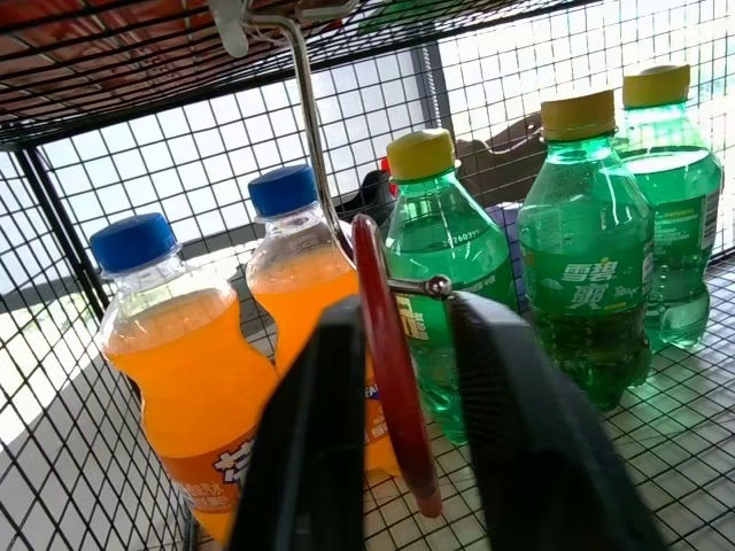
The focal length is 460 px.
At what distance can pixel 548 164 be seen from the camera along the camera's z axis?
0.212 meters

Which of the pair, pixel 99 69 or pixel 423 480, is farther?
pixel 99 69

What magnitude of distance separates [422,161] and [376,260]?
119 millimetres

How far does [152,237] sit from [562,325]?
0.185 m

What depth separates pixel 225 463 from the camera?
0.606 feet

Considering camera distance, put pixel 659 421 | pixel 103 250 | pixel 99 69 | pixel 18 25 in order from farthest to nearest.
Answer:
pixel 659 421 → pixel 103 250 → pixel 99 69 → pixel 18 25

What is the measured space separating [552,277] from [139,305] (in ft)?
0.578

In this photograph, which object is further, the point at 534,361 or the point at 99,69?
the point at 99,69

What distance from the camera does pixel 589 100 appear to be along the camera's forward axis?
0.190 m

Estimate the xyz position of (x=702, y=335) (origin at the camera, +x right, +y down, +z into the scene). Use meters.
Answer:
(0.193, 0.035, 0.261)

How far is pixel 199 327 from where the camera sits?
0.174 m

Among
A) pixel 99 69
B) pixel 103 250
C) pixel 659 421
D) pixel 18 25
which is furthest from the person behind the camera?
pixel 659 421

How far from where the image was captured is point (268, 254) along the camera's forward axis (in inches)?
7.53

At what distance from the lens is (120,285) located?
17.1 centimetres

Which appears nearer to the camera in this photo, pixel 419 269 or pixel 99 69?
pixel 99 69

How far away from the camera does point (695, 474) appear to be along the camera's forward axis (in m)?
0.189

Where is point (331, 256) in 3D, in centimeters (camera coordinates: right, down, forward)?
(-1.6, -0.8, 19.2)

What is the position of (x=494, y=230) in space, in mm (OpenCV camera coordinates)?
(56, -20, 204)

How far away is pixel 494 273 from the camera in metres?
0.196

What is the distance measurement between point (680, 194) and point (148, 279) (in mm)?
245

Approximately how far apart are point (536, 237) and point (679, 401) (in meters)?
0.114

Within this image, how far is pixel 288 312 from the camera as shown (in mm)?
190

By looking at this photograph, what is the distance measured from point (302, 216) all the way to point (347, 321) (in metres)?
0.119
